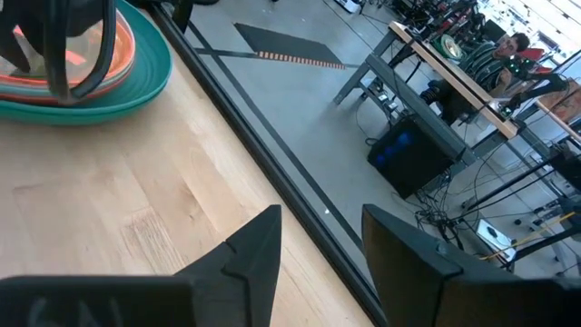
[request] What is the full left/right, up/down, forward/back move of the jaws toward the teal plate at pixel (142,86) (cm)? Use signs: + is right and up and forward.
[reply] -18.9, 2.2, 26.2
